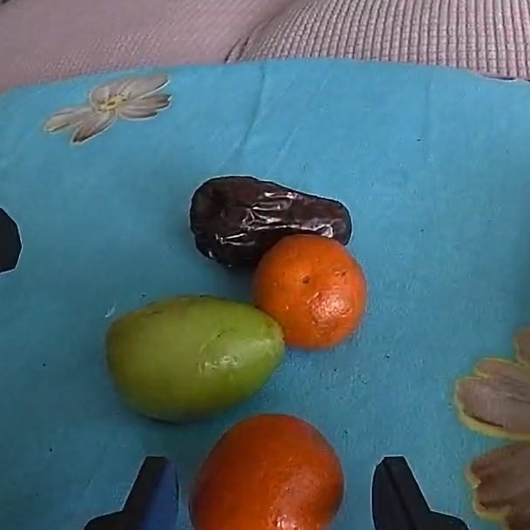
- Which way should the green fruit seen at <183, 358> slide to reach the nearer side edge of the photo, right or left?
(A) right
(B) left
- B
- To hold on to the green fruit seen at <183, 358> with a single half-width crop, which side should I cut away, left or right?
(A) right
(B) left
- A
